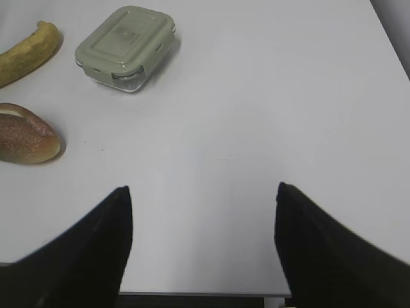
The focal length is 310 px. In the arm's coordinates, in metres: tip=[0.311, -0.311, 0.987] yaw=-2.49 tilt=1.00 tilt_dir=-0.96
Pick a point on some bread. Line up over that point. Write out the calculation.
Bread: at (25, 134)
Where the gripper would land: (185, 294)
Error right in the image ≈ -0.186 m
Error up in the image ≈ 0.162 m
Image right, in the arm's axes = (cos(yaw), sin(yaw)) = (cos(-2.49), sin(-2.49)) = (-0.795, -0.606)
Image up, in the arm's axes = (-sin(yaw), cos(yaw)) = (0.606, -0.795)
Move = error right × image right + error up × image up = -0.186 × (-0.795, -0.606) + 0.162 × (0.606, -0.795) = (0.246, -0.016) m
Goal = tip + move = (0.311, -0.311) + (0.246, -0.016) = (0.557, -0.327) m
Distance to move = √(0.246² + (-0.016)²) = 0.247 m
Lined up to begin with (within 0.02 m)? 0.247 ≥ 0.02, so no
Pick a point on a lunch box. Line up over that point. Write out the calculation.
Lunch box: at (125, 46)
Where the gripper would land: (185, 294)
Error right in the image ≈ -0.091 m
Error up in the image ≈ 0.303 m
Image right, in the arm's axes = (cos(yaw), sin(yaw)) = (cos(-2.49), sin(-2.49)) = (-0.795, -0.606)
Image up, in the arm's axes = (-sin(yaw), cos(yaw)) = (0.606, -0.795)
Move = error right × image right + error up × image up = -0.091 × (-0.795, -0.606) + 0.303 × (0.606, -0.795) = (0.256, -0.186) m
Goal = tip + move = (0.311, -0.311) + (0.256, -0.186) = (0.567, -0.497) m
Distance to move = √(0.256² + (-0.186)²) = 0.316 m
Lined up to begin with (within 0.02 m)? 0.316 ≥ 0.02, so no
